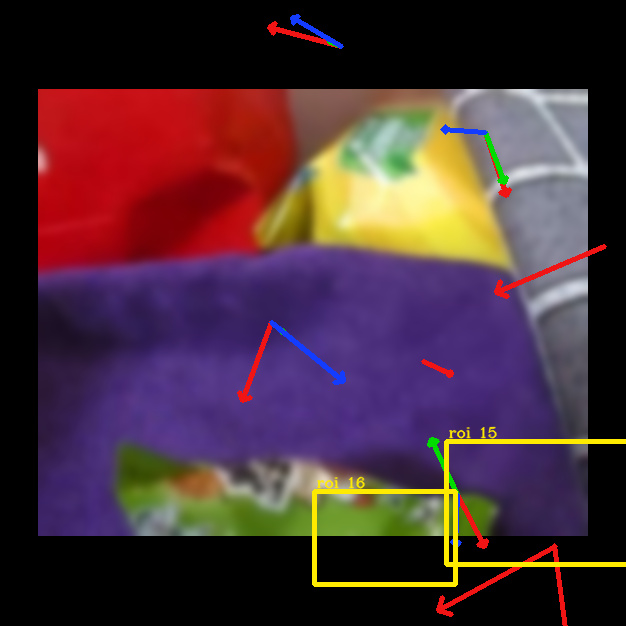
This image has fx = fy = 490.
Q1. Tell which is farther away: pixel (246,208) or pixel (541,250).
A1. pixel (246,208)

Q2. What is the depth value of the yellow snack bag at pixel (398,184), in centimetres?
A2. 16.2cm

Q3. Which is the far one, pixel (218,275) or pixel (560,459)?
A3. pixel (218,275)

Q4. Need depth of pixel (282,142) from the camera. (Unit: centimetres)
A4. 20.8cm

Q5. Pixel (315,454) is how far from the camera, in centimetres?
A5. 14.1cm

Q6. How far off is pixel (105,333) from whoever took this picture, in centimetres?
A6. 17.6cm

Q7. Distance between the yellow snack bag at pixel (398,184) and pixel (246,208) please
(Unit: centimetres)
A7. 5.3cm

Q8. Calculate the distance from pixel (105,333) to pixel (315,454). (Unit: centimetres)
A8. 9.5cm

